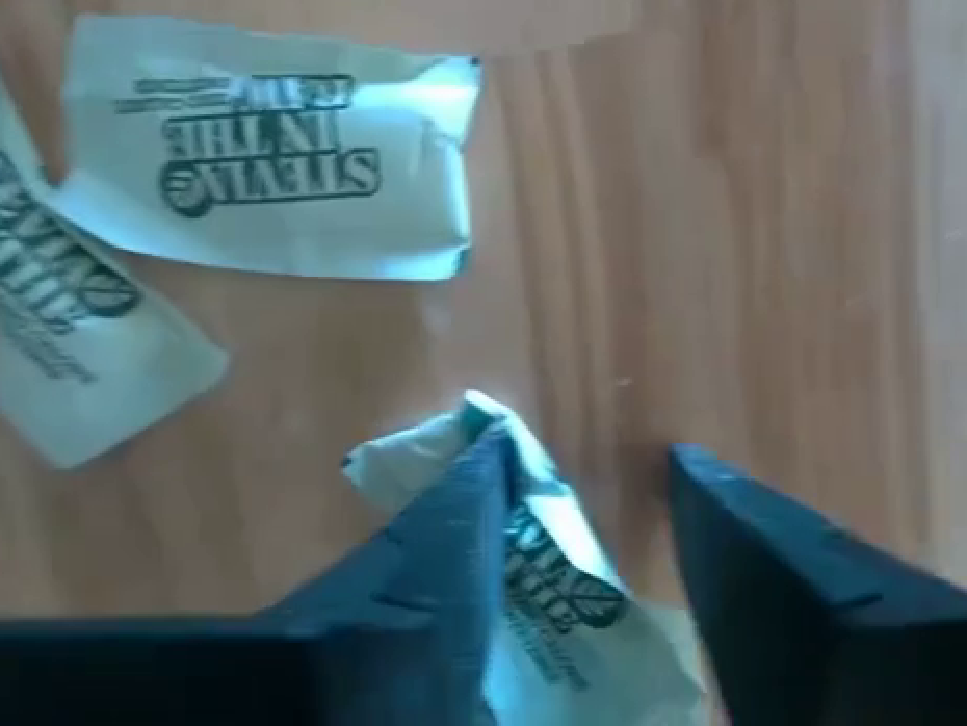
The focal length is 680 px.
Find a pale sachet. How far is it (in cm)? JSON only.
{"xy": [265, 146], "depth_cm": 8.5}
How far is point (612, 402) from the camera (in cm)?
9.5
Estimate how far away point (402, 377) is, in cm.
9.5
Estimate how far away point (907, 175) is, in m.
0.09
